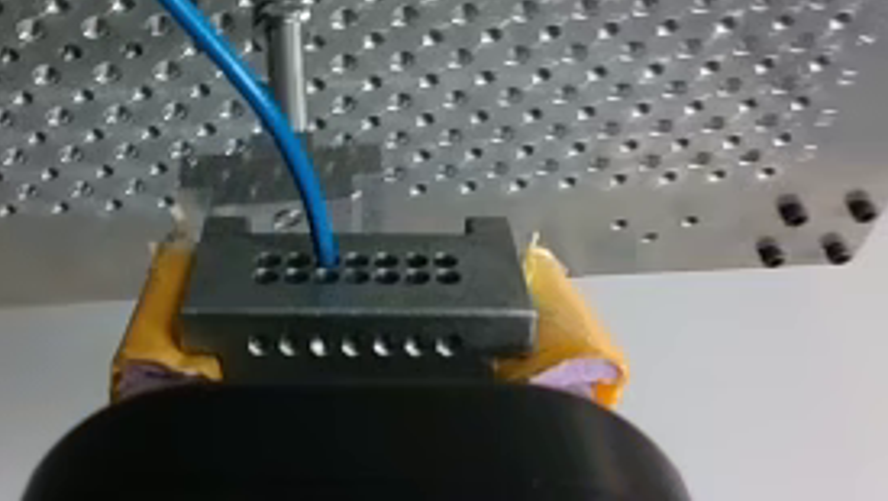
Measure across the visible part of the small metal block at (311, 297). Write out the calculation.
True size ≈ 3.9 cm
Edges: (188, 297), (527, 297)
Size in the image = 527 − 188 = 339 px
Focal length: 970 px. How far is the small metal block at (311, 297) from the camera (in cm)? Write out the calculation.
Distance from the camera = focal length × true size ÷ size in the image = 970 × 3.9 ÷ 339 = 11.2 cm
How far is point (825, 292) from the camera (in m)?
0.63
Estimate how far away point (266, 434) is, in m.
0.08
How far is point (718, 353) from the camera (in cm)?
66.4
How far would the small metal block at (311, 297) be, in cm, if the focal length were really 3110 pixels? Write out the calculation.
Distance from the camera = focal length × true size ÷ size in the image = 3110 × 3.9 ÷ 339 = 35.8 cm
